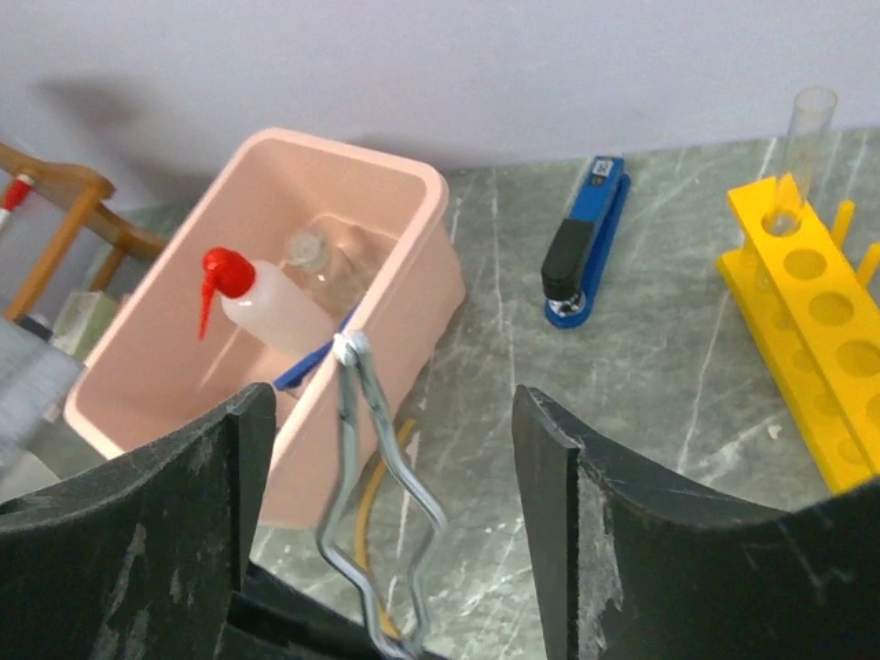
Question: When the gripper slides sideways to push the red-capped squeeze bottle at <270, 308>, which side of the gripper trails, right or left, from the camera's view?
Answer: right

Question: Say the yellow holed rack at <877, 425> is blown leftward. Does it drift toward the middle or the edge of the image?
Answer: the middle

